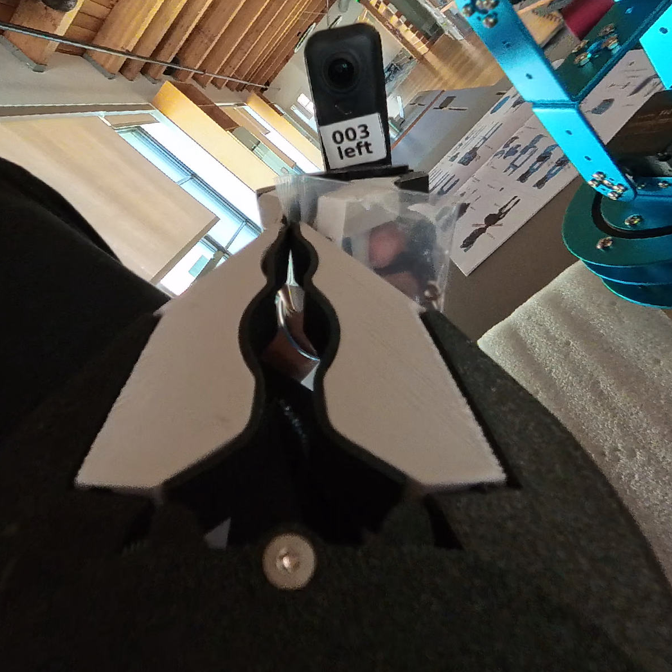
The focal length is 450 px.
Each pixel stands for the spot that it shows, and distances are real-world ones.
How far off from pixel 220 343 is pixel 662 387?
0.781ft

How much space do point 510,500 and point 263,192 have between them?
188 mm

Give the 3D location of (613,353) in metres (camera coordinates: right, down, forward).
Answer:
(0.152, 0.005, 0.275)

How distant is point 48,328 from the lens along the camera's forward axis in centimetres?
25.9

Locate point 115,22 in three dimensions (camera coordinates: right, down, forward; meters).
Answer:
(-2.109, -2.989, 3.723)

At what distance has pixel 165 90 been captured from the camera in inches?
172.34

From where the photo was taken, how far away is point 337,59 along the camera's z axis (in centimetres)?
24.6

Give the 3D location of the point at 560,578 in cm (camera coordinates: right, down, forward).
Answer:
(2.6, 2.7, 6.1)

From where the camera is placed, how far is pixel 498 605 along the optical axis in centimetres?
5.5

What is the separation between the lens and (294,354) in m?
0.31

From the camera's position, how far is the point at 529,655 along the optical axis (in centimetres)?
5.2

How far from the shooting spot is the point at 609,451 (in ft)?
0.81

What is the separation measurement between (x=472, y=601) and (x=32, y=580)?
0.164 ft

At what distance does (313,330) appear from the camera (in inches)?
4.27

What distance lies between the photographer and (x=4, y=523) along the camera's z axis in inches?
2.34
